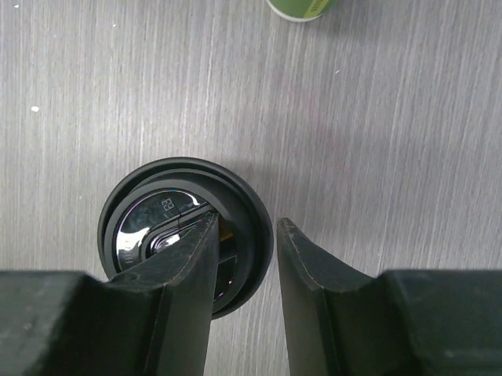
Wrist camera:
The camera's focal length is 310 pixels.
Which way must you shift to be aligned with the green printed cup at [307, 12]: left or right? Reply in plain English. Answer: Confirmed: right.
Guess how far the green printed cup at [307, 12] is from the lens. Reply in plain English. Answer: I'd say 21.8 centimetres.
